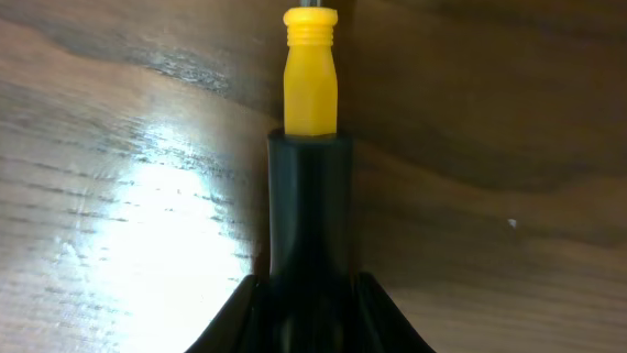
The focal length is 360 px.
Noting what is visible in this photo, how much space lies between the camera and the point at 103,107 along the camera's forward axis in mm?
81

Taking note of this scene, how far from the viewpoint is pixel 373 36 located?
0.08 metres

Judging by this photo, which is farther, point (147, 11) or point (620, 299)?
point (620, 299)

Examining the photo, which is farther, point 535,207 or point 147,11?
point 535,207

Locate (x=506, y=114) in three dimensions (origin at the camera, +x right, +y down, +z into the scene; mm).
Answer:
(46, -15, 87)

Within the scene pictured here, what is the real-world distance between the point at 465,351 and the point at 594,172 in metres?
0.07

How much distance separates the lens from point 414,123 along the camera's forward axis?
86 mm

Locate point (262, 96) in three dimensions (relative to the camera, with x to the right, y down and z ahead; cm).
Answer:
(-1.2, -1.9, 8.2)

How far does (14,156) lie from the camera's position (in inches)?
3.29

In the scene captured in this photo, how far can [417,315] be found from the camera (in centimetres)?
10.8

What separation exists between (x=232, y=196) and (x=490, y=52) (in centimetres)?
7.0

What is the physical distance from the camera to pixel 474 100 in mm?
85

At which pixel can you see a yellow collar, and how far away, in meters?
(312,69), 0.071 meters

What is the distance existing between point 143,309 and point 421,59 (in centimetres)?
10.1

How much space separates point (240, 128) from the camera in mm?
85

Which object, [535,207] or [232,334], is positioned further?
[535,207]

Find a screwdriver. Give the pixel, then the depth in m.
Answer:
(309, 196), 0.073 m

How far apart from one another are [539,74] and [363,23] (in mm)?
43

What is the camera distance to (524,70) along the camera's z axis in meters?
0.08
